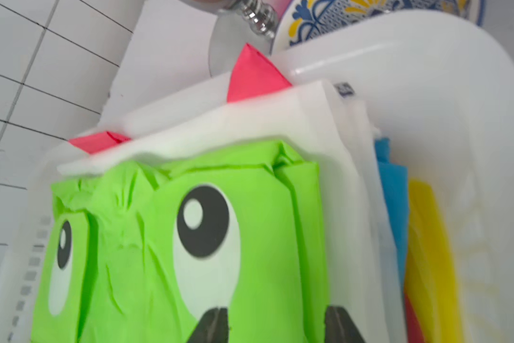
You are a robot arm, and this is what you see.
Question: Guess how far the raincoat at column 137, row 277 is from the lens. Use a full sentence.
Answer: The raincoat at column 137, row 277 lies at roughly 0.163 meters from the camera.

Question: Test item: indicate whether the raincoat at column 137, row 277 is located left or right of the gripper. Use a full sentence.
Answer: From the hand's current position, the raincoat at column 137, row 277 is to the left.

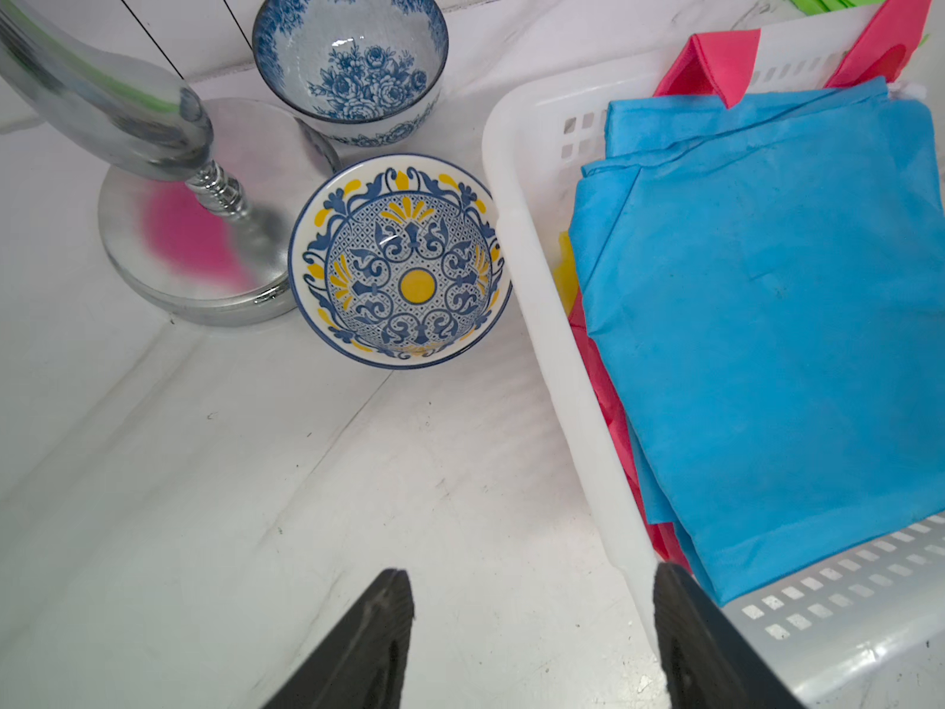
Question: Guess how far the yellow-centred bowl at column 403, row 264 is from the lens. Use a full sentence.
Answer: The yellow-centred bowl at column 403, row 264 lies at roughly 0.263 meters from the camera.

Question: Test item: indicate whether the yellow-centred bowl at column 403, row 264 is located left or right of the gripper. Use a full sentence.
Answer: From the hand's current position, the yellow-centred bowl at column 403, row 264 is to the left.

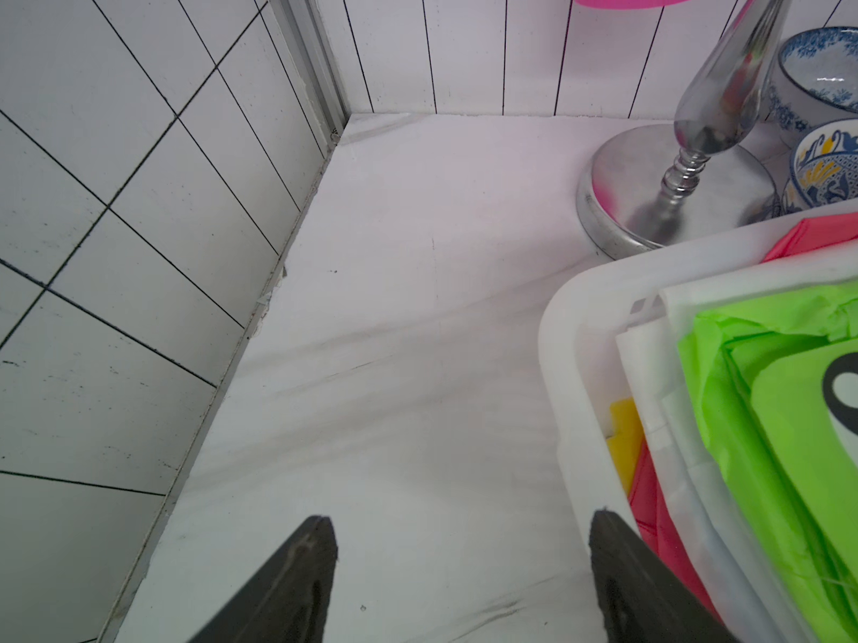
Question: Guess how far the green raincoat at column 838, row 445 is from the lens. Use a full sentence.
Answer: The green raincoat at column 838, row 445 lies at roughly 0.100 meters from the camera.

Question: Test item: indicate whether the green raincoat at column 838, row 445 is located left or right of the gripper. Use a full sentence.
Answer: From the hand's current position, the green raincoat at column 838, row 445 is to the right.

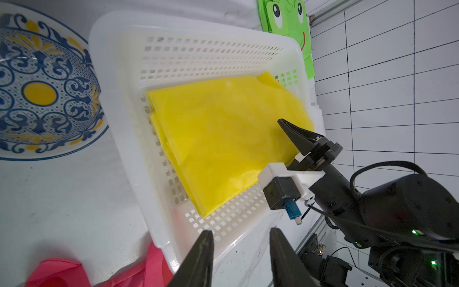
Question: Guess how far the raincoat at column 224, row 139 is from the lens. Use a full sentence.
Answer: The raincoat at column 224, row 139 lies at roughly 0.257 meters from the camera.

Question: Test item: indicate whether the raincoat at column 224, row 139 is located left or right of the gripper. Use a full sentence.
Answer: From the hand's current position, the raincoat at column 224, row 139 is to the left.

